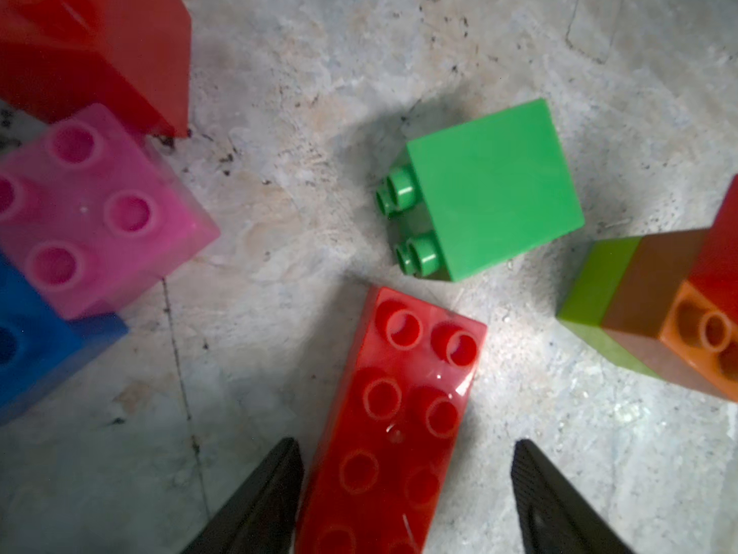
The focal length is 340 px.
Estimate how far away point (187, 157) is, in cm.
9.3
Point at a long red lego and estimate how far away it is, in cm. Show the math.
Location: (404, 385)
Edges: (330, 416), (450, 454)
Apparent size = √((450 - 330)² + (454 - 416)²) = 126 px
Actual size ≈ 3.2 cm
Depth = focal length × actual size / apparent size = 340 × 3.2 / 126 = 8.6 cm
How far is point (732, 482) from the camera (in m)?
0.139
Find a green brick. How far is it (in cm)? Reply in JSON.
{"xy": [475, 195], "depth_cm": 7.9}
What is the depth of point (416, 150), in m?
0.076
